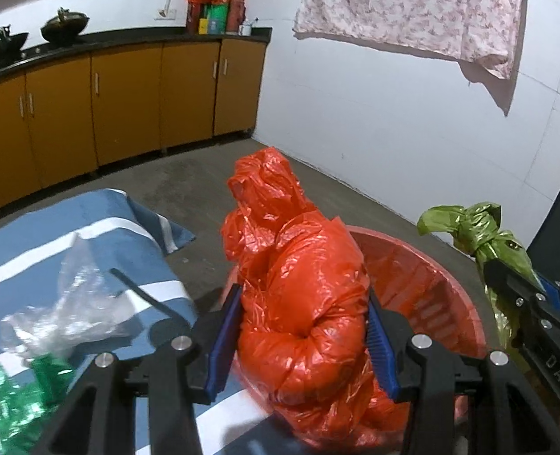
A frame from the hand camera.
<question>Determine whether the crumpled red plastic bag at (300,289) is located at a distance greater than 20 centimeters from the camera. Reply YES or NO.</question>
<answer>NO</answer>
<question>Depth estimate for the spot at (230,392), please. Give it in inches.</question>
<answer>about 6.4 inches</answer>
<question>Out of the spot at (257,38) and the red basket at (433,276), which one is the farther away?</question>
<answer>the spot at (257,38)</answer>
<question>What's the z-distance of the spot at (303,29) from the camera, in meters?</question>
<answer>about 1.304 meters</answer>
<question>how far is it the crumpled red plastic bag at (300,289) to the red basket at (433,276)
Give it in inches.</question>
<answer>about 11.4 inches</answer>
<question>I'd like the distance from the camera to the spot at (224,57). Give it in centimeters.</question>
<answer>about 143.3 centimeters</answer>
